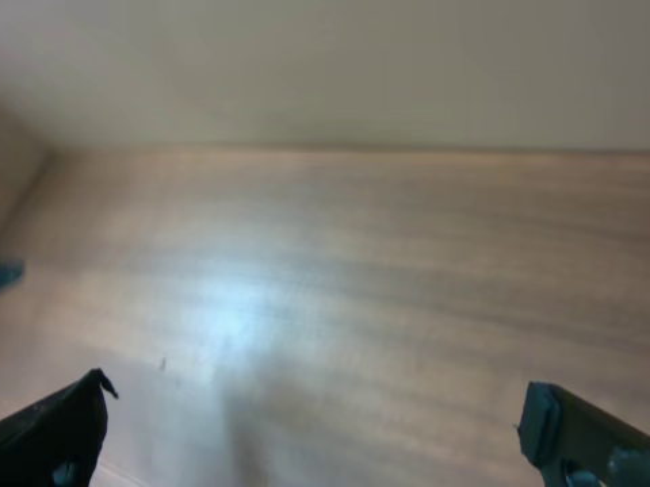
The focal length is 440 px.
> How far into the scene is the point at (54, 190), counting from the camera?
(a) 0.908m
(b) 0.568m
a
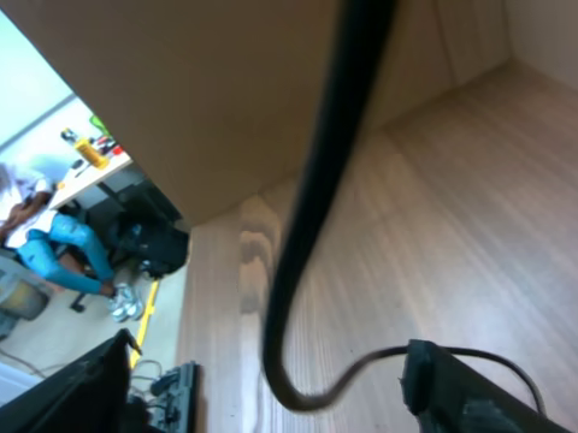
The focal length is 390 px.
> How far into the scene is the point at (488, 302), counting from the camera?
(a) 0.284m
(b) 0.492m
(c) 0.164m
b
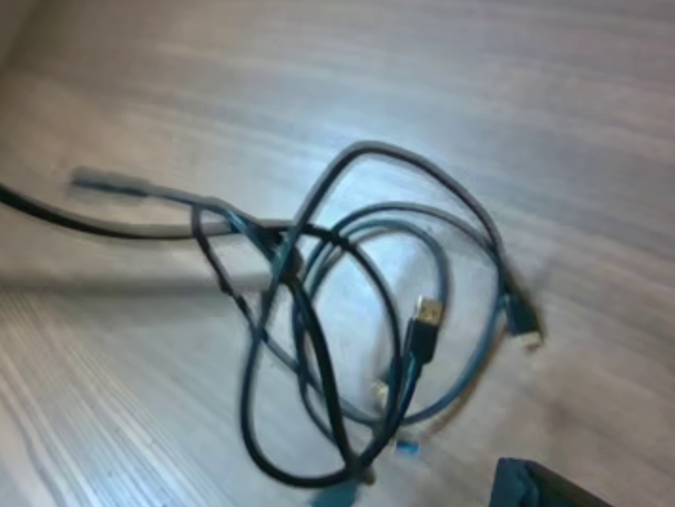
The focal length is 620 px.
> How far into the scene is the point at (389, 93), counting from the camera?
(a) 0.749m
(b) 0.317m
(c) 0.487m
c
